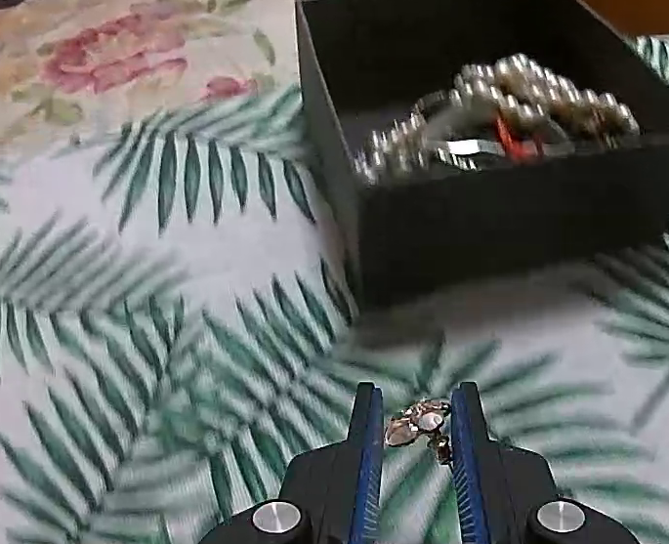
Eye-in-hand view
<question>Is the spot at (422, 270) set back farther from the camera than the floral bedspread @ (107, 58)? (Y/N)</question>
<answer>N</answer>
<question>Is the spot at (399, 317) set back farther from the camera than the spot at (68, 523)? (Y/N)</question>
<answer>Y</answer>
<question>Is the palm-leaf cloth @ (29, 370) set back farther from the camera than the spot at (245, 505)? (Y/N)</question>
<answer>Y</answer>
<question>Is the spot at (270, 541) set back farther from the camera than the open black box @ (518, 224)? (Y/N)</question>
<answer>N</answer>
<question>What distance is the spot at (126, 409) from the camera at? Reply in plain English.</question>
<answer>In camera coordinates, the spot at (126, 409) has a depth of 7.3 inches.</answer>
<question>How far away from the viewer does the spot at (524, 204) sit? Reply in plain English.</question>
<answer>The distance from the camera to the spot at (524, 204) comes out to 7.1 inches.</answer>
<question>How far is the open black box @ (518, 224) to the floral bedspread @ (107, 58)? Reply in plain English.</question>
<answer>The segment joining the open black box @ (518, 224) and the floral bedspread @ (107, 58) has a length of 36.8 inches.</answer>
